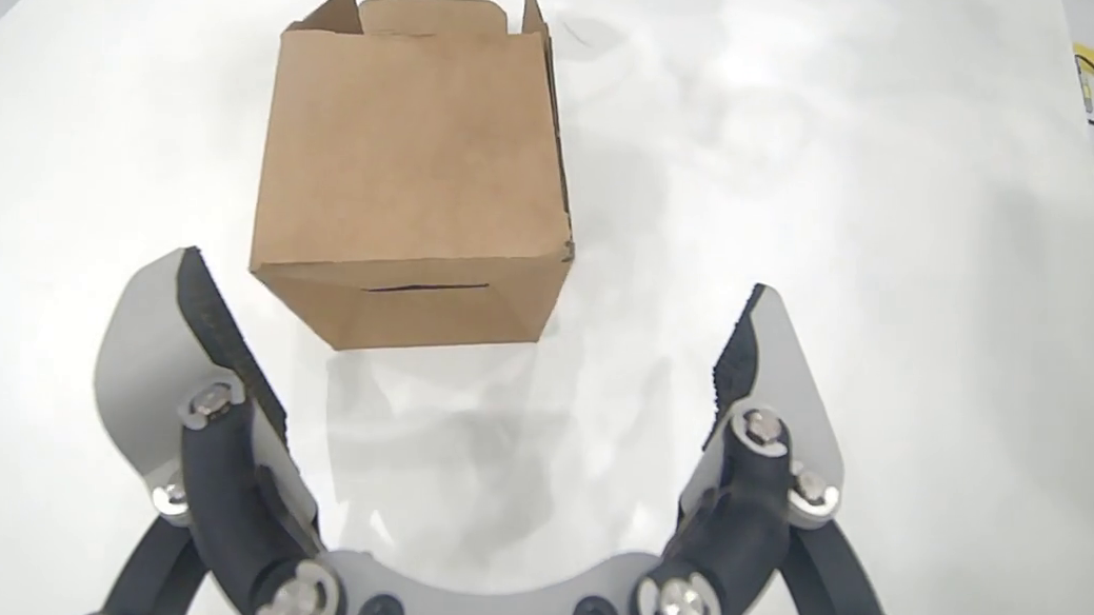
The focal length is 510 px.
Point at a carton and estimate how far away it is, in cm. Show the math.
Location: (412, 165)
Edges: (263, 168), (563, 166)
Size in the image = √((563 − 263)² + (168 − 166)²) = 300 px
Physical size ≈ 7.8 cm
Depth = focal length × physical size / size in the image = 510 × 7.8 / 300 = 13.3 cm
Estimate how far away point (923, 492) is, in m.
0.182
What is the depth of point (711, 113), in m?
0.251
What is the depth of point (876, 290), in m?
0.216
